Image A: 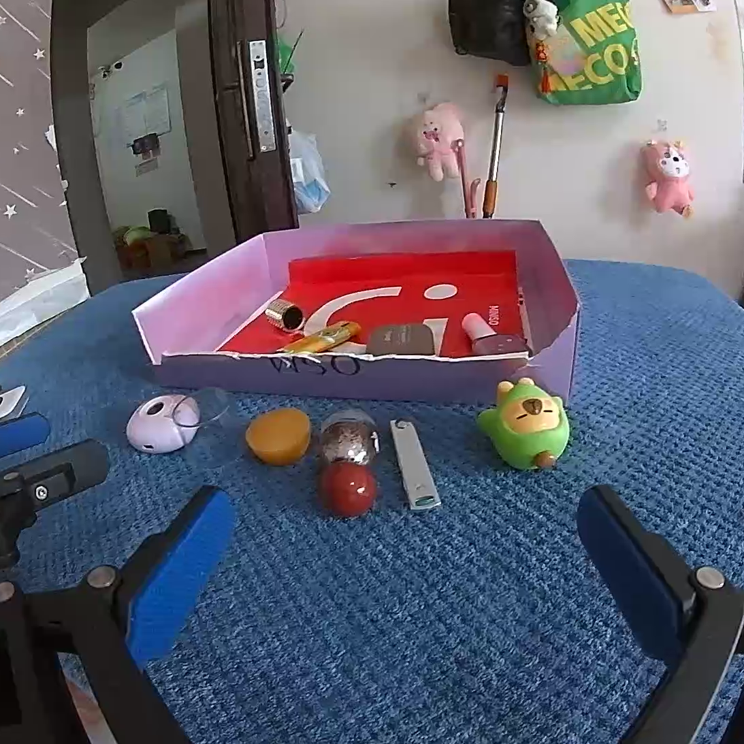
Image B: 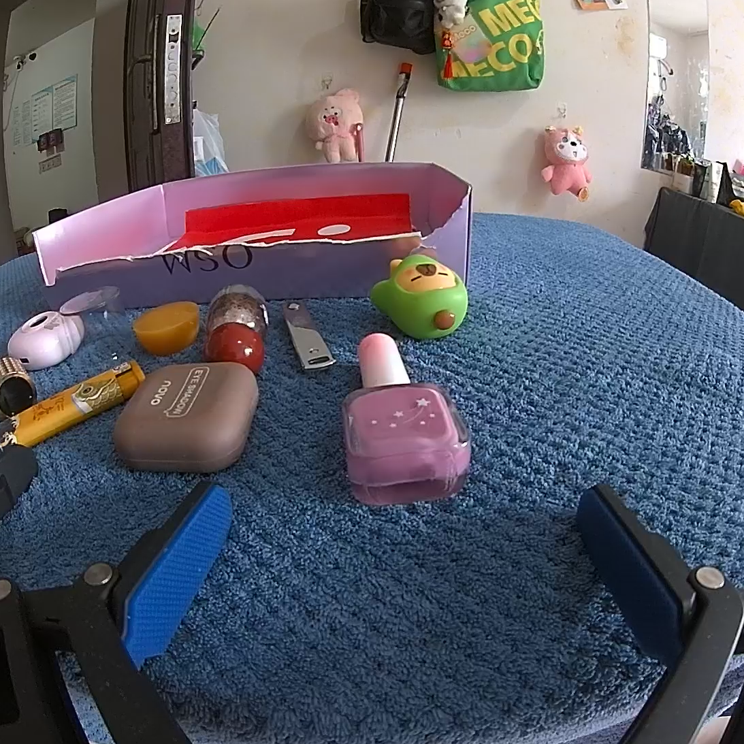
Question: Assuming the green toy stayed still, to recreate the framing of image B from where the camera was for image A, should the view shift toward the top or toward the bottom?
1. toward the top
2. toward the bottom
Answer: 2

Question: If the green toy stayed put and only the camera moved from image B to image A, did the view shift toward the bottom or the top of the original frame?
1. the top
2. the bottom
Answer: 1

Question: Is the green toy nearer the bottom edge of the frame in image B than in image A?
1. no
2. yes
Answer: 1

